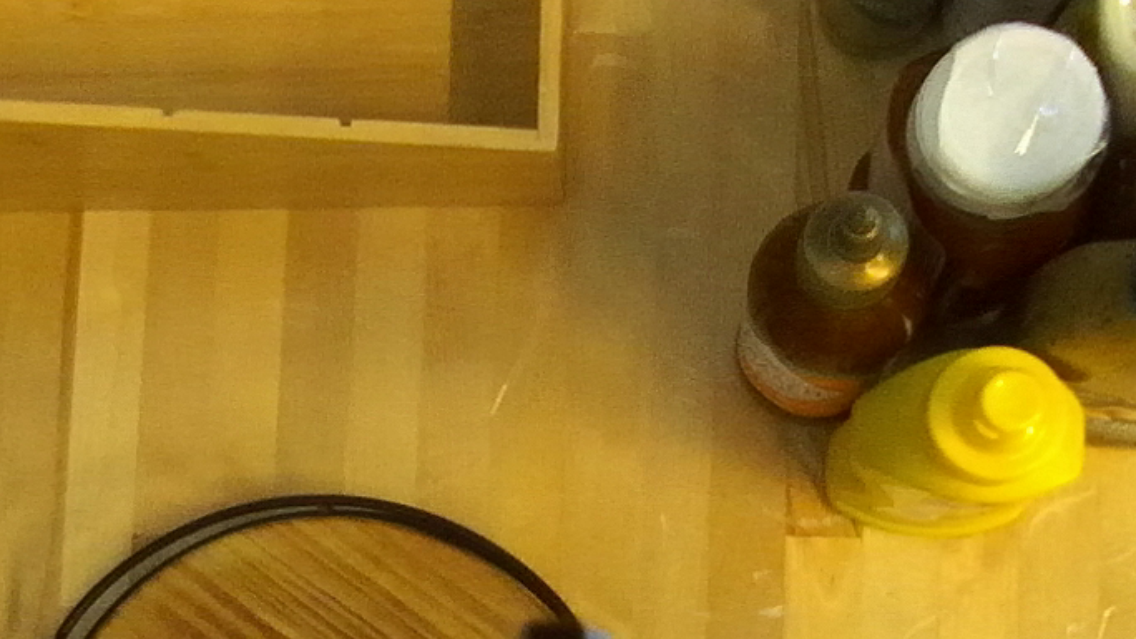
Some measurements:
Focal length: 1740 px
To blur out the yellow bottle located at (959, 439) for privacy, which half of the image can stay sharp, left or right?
left
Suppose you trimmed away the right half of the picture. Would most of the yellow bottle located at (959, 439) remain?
no
